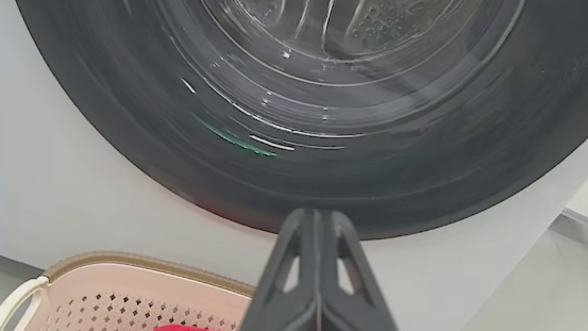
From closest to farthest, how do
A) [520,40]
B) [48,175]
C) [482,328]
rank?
[520,40] → [48,175] → [482,328]

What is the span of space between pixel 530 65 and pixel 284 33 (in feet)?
0.642

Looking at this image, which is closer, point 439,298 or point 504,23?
point 504,23

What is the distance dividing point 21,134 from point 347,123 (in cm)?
28.6

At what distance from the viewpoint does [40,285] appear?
42.1cm

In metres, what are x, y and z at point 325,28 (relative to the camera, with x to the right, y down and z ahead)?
(0.027, -0.113, 0.431)

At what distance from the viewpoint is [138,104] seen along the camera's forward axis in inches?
16.07

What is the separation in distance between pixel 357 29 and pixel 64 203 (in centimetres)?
31.8

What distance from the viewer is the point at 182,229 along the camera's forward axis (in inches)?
20.04

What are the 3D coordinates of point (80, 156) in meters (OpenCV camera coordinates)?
(-0.189, -0.007, 0.479)

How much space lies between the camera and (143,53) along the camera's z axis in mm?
402

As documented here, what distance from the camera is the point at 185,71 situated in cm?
41.7

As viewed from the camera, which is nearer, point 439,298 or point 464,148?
point 464,148

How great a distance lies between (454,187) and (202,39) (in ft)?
0.769

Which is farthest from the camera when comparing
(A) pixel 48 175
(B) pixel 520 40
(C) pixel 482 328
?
(C) pixel 482 328

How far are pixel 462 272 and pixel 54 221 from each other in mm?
394

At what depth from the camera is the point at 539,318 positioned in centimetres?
85.5

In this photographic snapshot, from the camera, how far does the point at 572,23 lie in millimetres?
338

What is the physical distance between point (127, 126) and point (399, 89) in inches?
8.61

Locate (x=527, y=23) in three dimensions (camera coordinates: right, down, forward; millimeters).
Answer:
(162, -97, 350)

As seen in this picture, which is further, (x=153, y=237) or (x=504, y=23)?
(x=153, y=237)

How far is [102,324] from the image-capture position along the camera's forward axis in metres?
0.497

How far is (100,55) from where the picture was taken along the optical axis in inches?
15.52
